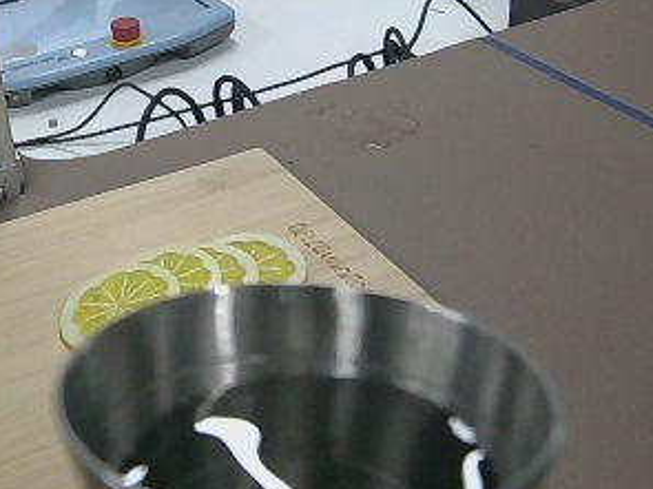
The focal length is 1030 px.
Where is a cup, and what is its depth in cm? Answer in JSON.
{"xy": [313, 461], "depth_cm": 12.5}
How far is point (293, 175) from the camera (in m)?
0.588
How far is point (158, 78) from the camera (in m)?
0.988
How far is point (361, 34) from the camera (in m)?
1.043
